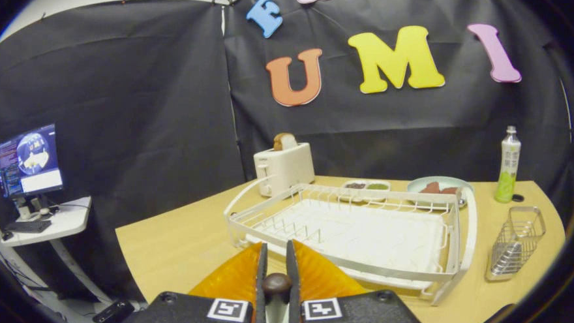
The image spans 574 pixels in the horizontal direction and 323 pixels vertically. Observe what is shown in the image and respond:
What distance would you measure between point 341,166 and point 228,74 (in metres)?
0.916

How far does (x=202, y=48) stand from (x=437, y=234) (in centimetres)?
142.1

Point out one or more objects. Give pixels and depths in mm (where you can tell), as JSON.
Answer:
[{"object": "wire basket", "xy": [517, 242]}, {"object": "small white side table", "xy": [50, 224]}, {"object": "wooden table", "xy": [167, 248], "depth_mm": 378}, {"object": "white toaster", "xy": [284, 168], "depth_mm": 633}, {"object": "monitor", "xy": [29, 160]}, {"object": "spoon", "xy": [278, 286]}]

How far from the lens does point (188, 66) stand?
98.0 centimetres

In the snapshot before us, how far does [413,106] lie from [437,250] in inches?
25.18

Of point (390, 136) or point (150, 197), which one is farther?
point (150, 197)

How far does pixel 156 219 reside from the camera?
0.539 meters

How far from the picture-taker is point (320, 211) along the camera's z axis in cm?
50.1

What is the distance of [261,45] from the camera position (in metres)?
0.995

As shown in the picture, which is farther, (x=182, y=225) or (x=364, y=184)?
(x=364, y=184)

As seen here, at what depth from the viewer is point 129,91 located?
77.4 centimetres

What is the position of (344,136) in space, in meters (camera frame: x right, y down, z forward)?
(0.251, -0.126, 0.885)

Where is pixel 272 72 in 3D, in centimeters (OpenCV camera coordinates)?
(-7.2, -53.5, 100.5)

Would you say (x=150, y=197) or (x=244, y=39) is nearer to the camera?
(x=150, y=197)

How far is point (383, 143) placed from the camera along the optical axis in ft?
2.600

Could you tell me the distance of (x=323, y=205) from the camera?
0.531 m

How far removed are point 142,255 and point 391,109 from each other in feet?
3.168

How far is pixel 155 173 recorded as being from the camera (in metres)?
0.915
